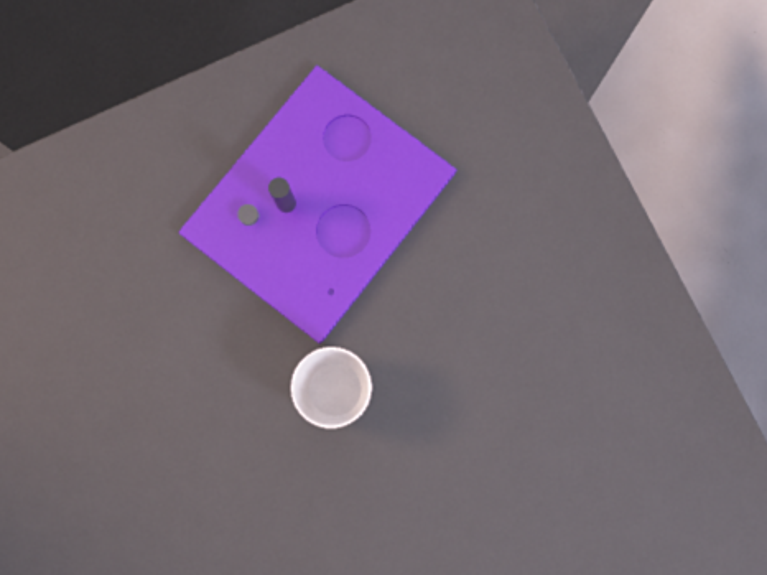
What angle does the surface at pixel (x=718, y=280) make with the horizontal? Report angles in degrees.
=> 90
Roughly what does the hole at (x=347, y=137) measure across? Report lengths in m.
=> 0.04
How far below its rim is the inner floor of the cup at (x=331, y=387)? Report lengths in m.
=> 0.04
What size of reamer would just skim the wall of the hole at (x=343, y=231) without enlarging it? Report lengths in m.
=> 0.04
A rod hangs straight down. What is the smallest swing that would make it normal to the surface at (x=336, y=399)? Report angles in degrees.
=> 0
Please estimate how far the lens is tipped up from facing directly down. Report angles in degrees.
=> 8
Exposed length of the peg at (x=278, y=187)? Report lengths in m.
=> 0.04
